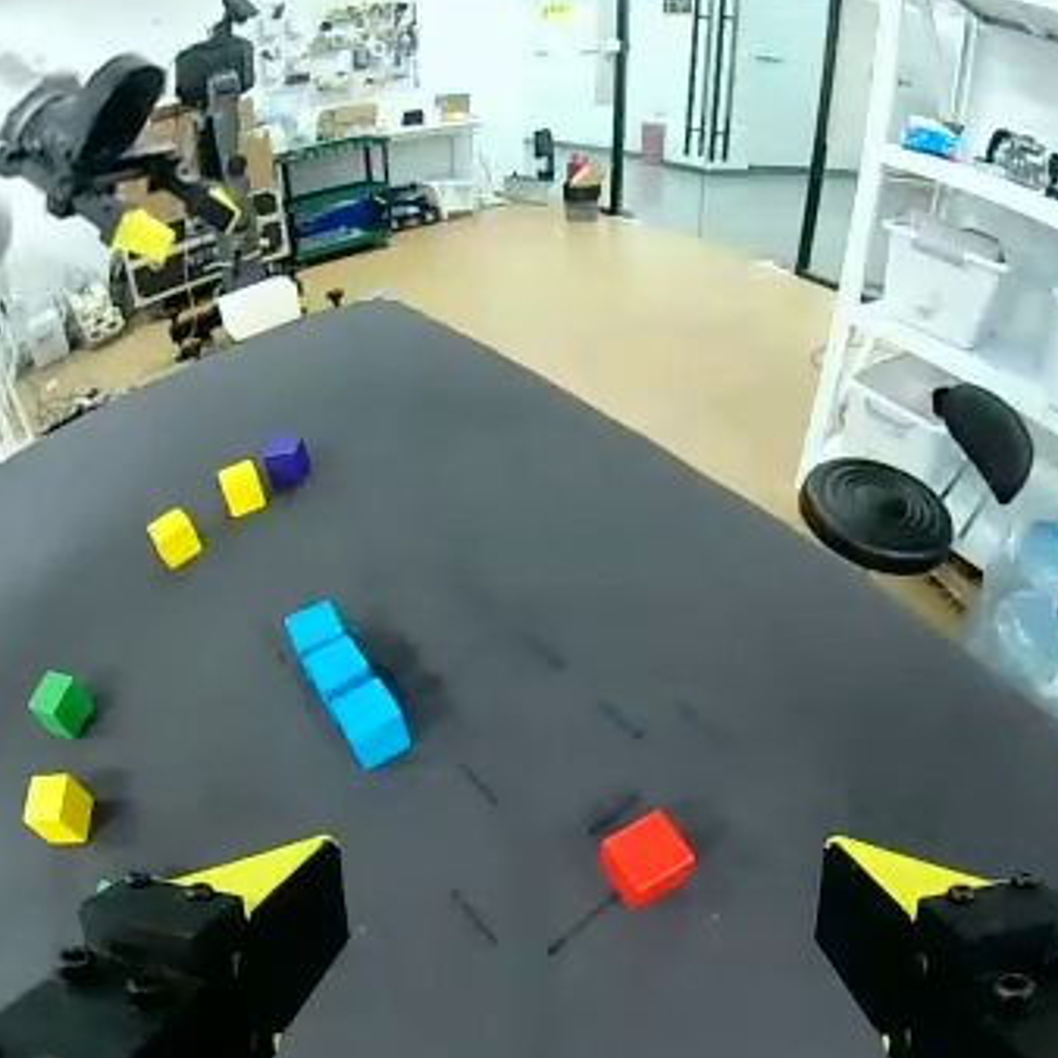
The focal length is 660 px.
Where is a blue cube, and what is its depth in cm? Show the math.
Location: (367, 715)
Opposite edges: (354, 687), (390, 760)
Apparent span = √((390 − 354)² + (760 − 687)²) = 81 px
Physical span ≈ 4.3 cm
Depth = focal length × physical span ÷ apparent span = 660 × 4.3 ÷ 81 = 35.0 cm
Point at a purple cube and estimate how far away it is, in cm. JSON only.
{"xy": [289, 464], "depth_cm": 49.1}
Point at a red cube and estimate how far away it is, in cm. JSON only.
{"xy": [643, 856], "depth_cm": 27.7}
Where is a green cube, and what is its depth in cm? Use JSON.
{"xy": [61, 702], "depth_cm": 30.9}
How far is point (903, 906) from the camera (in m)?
0.075
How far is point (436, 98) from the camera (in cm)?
314.0
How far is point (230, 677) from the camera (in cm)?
36.8
